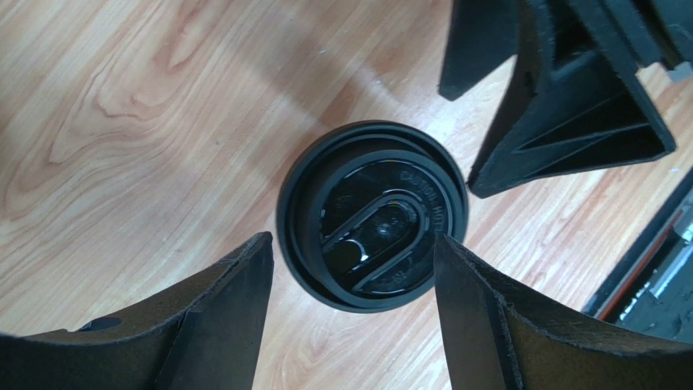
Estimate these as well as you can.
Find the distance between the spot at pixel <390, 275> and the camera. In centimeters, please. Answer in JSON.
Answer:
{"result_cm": 18.5}
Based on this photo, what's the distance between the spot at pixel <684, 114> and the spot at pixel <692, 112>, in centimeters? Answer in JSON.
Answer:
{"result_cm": 0.9}
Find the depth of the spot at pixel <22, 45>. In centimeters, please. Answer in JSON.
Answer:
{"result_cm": 22.5}
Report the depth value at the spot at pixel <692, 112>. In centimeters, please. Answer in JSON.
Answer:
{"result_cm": 34.5}
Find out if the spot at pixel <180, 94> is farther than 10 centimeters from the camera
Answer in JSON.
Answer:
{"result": true}
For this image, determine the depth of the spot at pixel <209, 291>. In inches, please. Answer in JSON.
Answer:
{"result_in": 3.6}
